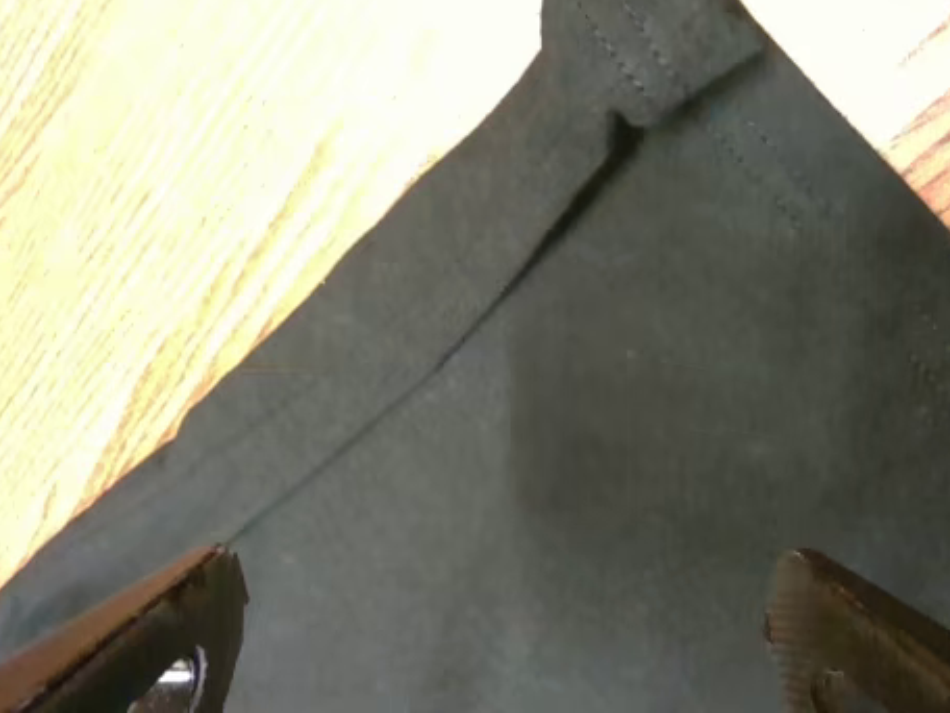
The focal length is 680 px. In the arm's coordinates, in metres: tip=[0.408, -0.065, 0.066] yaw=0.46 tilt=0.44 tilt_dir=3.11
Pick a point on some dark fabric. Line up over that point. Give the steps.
Dark fabric: pixel (661, 361)
Spot straight below the gripper: (624, 417)
Error right in the picture ~ 0.008 m
Error up in the picture ~ 0.014 m
Picture right, in the arm's axes = (cos(yaw), sin(yaw)) = (cos(0.46), sin(0.46)) = (0.896, 0.444)
Picture up, in the arm's axes = (-sin(yaw), cos(yaw)) = (-0.444, 0.896)
Move = error right * picture right + error up * picture up = 0.008 * (0.896, 0.444) + 0.014 * (-0.444, 0.896) = (0.001, 0.016) m
Target = tip + move = (0.408, -0.065) + (0.001, 0.016) = (0.409, -0.049) m
Length of the move = sqrt(0.001**2 + 0.016**2) = 0.016 m
Already lined up (within 0.02 m)? 0.016 < 0.02, so yes
